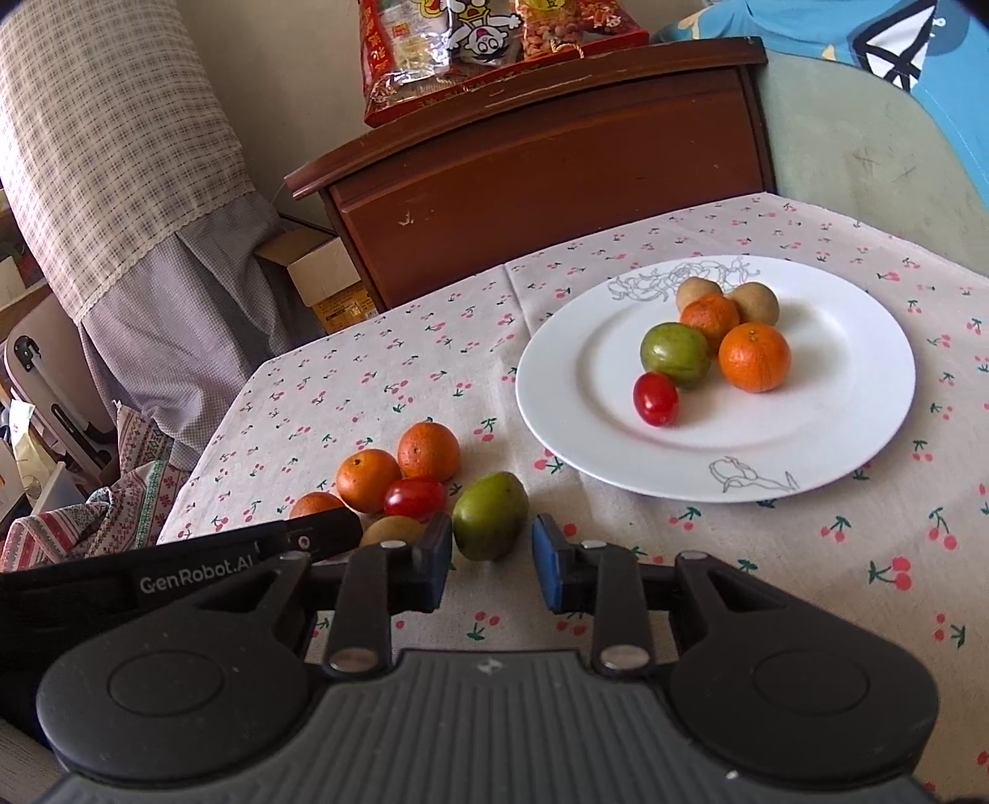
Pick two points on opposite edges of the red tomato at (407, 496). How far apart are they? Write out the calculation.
Physical span: about 2.6 cm
Opposite edges: (386, 493), (446, 503)
Span in the image = sqrt((446 - 386)^2 + (503 - 493)^2) = 61 px
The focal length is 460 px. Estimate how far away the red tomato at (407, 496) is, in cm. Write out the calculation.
Distance from the camera = focal length * physical span / span in the image = 460 * 2.6 / 61 = 19.6 cm
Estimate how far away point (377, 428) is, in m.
0.272
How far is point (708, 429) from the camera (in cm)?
17.2
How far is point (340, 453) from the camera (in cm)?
26.6
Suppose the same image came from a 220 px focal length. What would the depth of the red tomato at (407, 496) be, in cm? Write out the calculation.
Distance from the camera = focal length * physical span / span in the image = 220 * 2.6 / 61 = 9.4 cm
